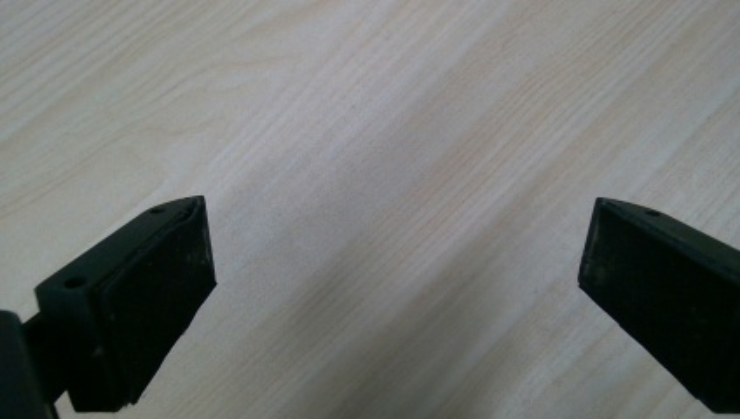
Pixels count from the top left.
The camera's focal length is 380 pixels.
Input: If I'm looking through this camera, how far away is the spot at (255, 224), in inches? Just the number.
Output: 5.5
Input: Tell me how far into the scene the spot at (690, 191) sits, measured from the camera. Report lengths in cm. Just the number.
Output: 13.5
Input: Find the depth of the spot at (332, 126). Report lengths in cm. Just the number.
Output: 14.7
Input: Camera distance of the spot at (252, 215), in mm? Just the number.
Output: 140
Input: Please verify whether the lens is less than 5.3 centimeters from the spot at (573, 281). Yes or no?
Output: no
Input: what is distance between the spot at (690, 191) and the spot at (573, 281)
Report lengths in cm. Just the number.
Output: 5.5
